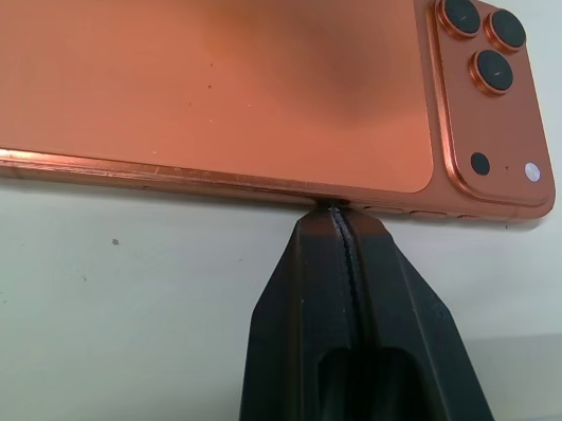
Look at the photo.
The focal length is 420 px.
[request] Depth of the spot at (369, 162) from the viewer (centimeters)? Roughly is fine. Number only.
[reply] 9
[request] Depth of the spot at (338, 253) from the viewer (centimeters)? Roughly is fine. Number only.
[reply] 7
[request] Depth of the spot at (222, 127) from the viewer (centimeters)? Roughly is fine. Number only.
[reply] 9
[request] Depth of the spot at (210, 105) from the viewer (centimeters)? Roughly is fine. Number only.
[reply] 9
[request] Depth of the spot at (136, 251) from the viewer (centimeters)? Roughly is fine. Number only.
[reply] 9
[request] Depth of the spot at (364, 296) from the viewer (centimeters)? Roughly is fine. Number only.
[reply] 6
